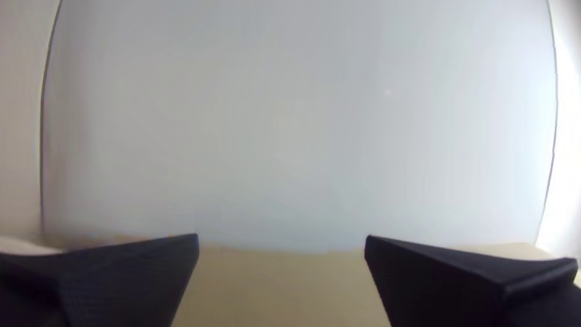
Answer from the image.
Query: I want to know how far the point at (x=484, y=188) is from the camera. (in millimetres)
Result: It's about 787 mm away.
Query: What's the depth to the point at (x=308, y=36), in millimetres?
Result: Depth: 661 mm.
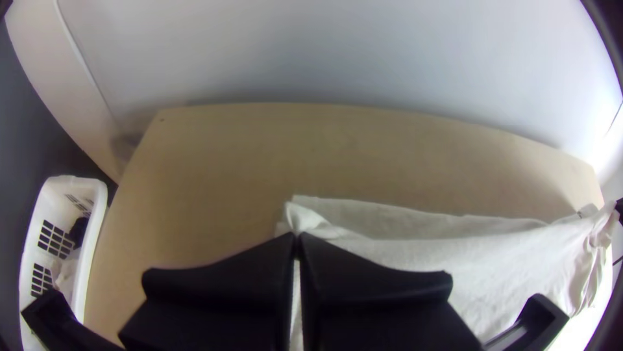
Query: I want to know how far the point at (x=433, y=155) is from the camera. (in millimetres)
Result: It's about 230 mm away.
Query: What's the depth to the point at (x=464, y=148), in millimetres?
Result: Depth: 232 mm.
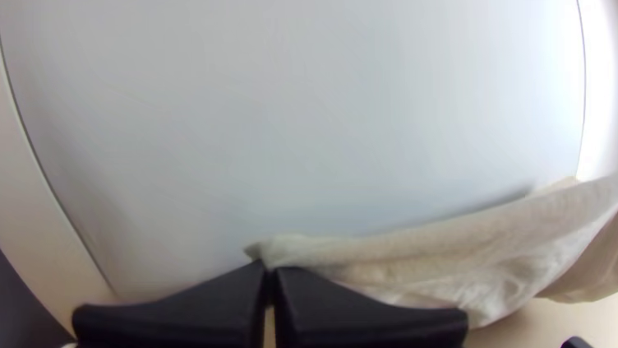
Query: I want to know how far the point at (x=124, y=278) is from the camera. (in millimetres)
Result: It's about 693 mm away.
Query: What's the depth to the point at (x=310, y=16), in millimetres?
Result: Depth: 498 mm.
